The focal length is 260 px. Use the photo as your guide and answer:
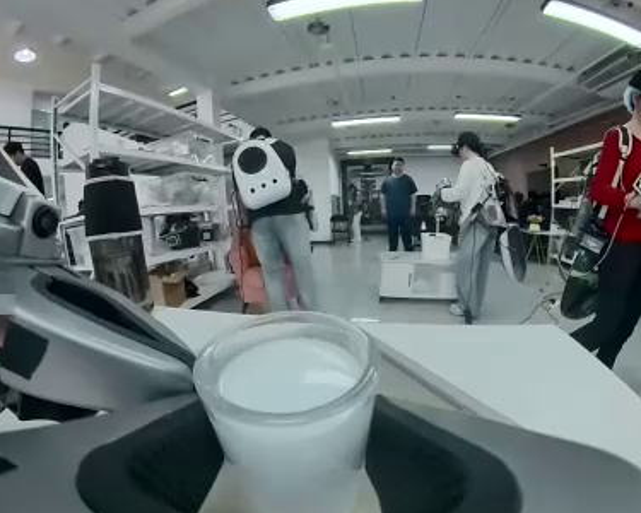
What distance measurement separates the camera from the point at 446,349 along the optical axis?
0.265 meters

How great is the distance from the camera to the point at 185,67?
2.535 m

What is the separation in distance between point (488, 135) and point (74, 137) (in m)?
10.651

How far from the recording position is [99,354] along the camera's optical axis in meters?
0.072

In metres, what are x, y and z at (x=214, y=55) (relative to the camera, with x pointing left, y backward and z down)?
(1.266, -2.628, -2.548)

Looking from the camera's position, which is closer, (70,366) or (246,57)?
(70,366)

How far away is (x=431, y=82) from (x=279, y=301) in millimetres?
4245

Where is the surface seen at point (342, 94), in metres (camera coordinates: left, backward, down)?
(-0.422, -4.099, -2.793)

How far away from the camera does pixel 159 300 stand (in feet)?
5.772

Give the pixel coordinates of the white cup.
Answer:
[286, 409]

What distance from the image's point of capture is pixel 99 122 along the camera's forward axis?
1.661 metres

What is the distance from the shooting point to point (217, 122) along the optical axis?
3273mm

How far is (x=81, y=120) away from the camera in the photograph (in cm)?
150.5

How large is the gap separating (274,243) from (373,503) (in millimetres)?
1611

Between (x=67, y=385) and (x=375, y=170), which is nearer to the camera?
(x=67, y=385)

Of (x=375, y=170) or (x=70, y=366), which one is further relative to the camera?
(x=375, y=170)

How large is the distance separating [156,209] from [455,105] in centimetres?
545.3

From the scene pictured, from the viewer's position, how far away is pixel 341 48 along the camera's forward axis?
280.8cm
